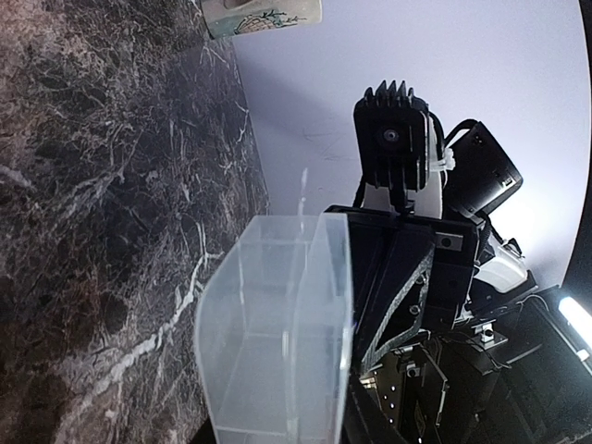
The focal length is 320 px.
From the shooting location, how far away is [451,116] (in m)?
0.623

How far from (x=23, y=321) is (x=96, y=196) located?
0.197 ft

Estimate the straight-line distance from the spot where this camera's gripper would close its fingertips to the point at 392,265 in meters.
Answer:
0.082

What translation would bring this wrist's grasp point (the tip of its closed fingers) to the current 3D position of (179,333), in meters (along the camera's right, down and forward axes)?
(-0.061, 0.006, 0.066)

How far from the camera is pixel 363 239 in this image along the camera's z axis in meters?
0.168

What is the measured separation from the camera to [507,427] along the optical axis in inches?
105.98

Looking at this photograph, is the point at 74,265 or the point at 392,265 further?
the point at 392,265

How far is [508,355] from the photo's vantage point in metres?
0.719

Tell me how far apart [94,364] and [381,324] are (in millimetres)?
115

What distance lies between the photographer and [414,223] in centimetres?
17.9

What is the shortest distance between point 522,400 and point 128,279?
441.4 centimetres

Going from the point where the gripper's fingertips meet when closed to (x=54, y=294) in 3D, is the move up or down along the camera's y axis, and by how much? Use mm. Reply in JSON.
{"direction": "up", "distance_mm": 32}

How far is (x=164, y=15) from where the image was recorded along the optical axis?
7.71 inches

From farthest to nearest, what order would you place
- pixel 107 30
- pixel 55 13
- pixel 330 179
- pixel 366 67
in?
pixel 330 179, pixel 366 67, pixel 107 30, pixel 55 13

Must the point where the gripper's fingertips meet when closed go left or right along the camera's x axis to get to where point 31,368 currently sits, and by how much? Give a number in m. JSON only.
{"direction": "left", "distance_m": 0.073}

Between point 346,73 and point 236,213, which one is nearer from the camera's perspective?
point 236,213

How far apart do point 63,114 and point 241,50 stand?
55.6cm

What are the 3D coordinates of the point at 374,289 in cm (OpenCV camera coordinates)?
(4.1, 3.1, 14.4)

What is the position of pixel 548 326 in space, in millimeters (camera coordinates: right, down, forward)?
(768, 303, 679)

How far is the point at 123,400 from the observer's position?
96 mm

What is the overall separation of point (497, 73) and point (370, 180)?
0.685 m

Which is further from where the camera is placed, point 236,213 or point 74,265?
point 236,213

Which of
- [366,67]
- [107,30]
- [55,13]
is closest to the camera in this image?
[55,13]

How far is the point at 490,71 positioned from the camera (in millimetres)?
571

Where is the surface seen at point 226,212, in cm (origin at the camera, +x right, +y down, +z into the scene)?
(-5.9, -1.0, 29.8)

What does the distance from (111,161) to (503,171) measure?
250mm

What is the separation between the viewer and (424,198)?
178 millimetres
